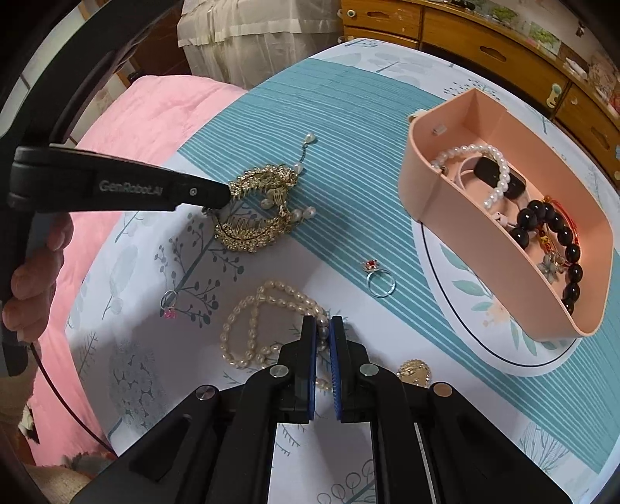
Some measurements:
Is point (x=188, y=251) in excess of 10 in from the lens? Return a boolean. False
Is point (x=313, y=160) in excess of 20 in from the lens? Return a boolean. False
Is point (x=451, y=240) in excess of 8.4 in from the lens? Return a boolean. False
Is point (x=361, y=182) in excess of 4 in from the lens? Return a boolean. True
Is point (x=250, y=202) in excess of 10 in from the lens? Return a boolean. False
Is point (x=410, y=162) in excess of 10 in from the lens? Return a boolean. False
